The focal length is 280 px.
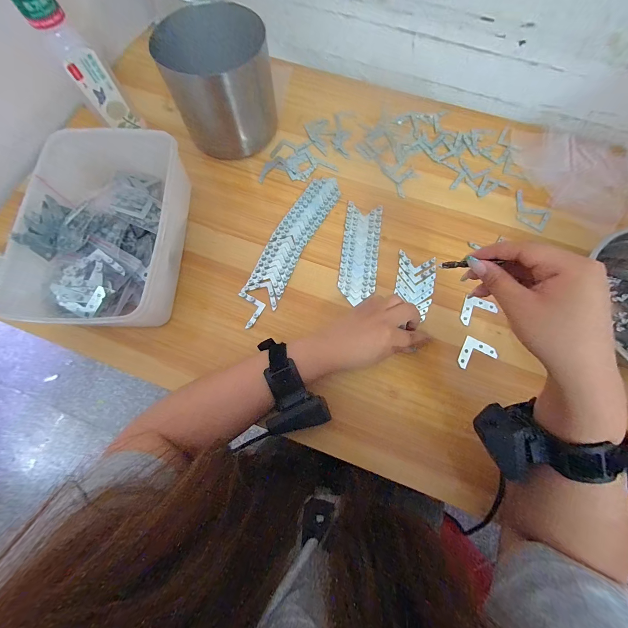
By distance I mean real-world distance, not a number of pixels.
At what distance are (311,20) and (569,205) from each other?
0.508 metres

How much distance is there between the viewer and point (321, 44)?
0.483 meters

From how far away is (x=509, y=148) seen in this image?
1.486 feet

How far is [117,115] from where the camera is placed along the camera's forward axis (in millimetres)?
431

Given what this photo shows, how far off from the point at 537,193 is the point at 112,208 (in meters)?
0.619

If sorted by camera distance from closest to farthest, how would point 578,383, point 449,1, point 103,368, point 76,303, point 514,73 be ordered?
point 578,383
point 76,303
point 449,1
point 514,73
point 103,368

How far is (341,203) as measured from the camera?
0.430 meters

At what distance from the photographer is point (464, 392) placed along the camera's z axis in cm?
34.8

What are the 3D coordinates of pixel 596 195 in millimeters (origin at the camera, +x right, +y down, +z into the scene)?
(433, -181, 424)

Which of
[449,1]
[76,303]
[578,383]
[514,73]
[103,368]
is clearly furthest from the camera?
[103,368]

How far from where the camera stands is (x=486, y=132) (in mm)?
461

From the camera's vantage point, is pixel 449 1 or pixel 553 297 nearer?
pixel 553 297

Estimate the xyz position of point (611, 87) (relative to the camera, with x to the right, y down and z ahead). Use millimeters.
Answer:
(433, -329, 402)

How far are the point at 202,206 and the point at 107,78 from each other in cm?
20.2

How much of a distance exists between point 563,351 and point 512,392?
0.523 feet

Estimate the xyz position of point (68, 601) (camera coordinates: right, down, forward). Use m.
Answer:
(-0.193, 0.226, 0.218)

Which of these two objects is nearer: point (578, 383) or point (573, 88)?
point (578, 383)

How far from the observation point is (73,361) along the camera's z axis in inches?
43.92

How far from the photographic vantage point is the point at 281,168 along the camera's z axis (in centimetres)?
44.8

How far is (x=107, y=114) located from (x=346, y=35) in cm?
40.3

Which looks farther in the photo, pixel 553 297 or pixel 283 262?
pixel 283 262

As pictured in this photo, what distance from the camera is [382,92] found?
0.475 meters

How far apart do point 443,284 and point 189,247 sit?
0.377m
